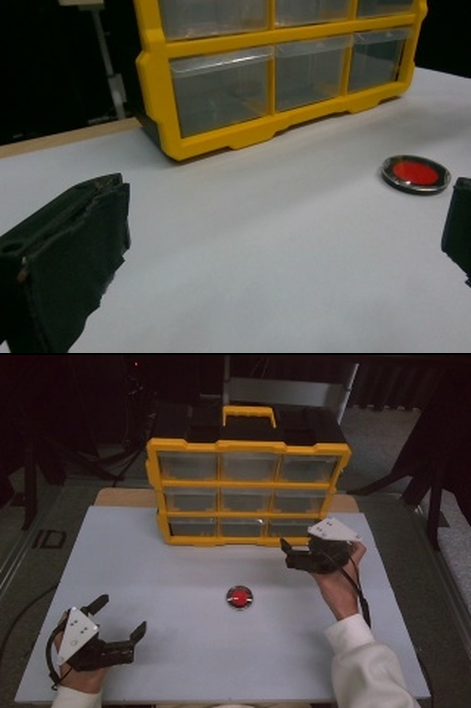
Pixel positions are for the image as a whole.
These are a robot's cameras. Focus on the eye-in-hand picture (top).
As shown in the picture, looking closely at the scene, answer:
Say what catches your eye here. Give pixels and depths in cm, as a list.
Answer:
- disc (415, 174): 29.1 cm

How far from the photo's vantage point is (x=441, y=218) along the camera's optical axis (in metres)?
0.248

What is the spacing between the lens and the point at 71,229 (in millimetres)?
67

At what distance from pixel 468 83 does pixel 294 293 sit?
1.816 ft

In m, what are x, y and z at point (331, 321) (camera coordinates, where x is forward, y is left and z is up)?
(0.182, -0.056, -0.084)

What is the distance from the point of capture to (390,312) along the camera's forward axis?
183 mm

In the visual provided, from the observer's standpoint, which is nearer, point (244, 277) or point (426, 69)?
point (244, 277)

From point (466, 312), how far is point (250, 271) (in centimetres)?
13.2

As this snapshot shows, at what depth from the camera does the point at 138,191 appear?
311 millimetres

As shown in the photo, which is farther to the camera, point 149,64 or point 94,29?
point 94,29

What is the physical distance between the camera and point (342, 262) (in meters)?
0.219

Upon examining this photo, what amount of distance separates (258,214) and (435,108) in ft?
1.146

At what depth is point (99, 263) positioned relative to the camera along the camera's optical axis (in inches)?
3.02

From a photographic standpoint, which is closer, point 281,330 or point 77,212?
point 77,212

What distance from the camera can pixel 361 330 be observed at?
17.6cm

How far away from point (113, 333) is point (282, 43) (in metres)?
0.309

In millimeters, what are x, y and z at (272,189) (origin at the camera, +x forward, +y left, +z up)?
(298, -35, -12)

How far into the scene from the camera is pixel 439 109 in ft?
1.447
